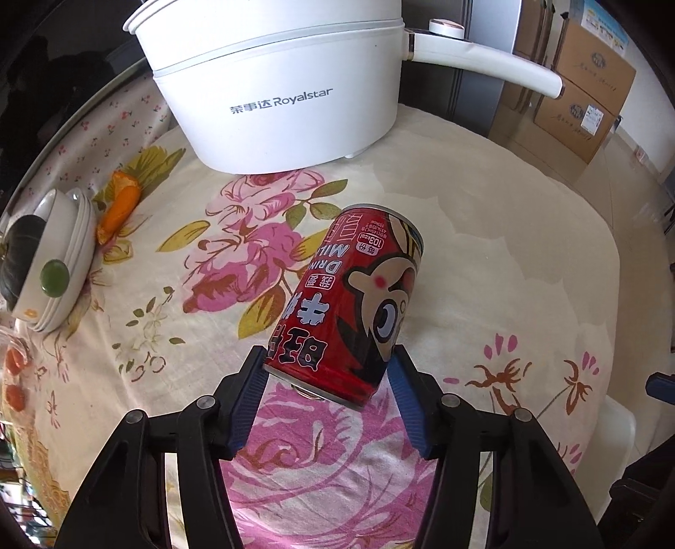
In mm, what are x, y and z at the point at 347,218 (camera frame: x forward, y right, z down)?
(119, 8, -31)

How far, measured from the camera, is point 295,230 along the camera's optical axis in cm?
17.6

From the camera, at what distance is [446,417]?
6.8 cm

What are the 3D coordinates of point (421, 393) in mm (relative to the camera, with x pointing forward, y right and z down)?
(81, 32, 37)

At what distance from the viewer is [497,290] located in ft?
0.465

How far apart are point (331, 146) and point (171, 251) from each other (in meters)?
0.149

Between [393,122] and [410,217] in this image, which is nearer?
[410,217]

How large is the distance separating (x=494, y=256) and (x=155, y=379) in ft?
0.804

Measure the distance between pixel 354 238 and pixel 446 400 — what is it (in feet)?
0.244

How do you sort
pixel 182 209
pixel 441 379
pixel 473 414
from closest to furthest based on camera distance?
pixel 473 414 < pixel 441 379 < pixel 182 209

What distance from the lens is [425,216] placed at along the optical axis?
17.0cm

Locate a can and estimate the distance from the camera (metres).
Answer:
(355, 303), 0.097 metres

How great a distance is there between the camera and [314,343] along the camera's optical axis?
91mm

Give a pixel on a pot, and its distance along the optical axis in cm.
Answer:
(279, 84), 11.7 cm

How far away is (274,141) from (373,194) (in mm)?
83

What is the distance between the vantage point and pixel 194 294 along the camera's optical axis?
0.528 feet

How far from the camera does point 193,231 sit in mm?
185

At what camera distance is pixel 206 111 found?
13.3 centimetres

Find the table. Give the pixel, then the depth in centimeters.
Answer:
(485, 261), 15.1 centimeters

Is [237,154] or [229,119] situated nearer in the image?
[229,119]
